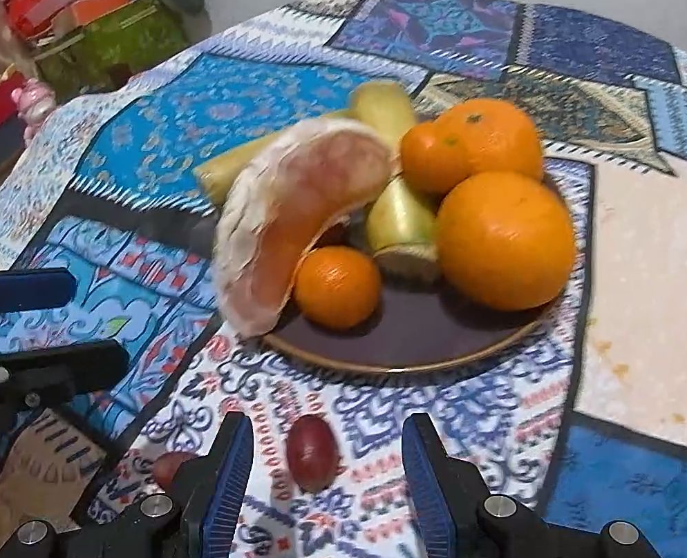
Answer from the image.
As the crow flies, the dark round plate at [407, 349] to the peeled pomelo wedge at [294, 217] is 0.074 metres.
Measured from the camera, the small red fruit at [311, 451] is 0.146 metres away.
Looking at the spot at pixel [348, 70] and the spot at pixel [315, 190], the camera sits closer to the spot at pixel [315, 190].
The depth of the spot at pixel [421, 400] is 0.168 metres.
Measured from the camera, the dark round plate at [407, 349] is 0.179 metres away.
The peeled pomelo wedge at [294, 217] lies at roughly 0.181 metres from the camera.
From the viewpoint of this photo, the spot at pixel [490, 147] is 0.196 metres away.
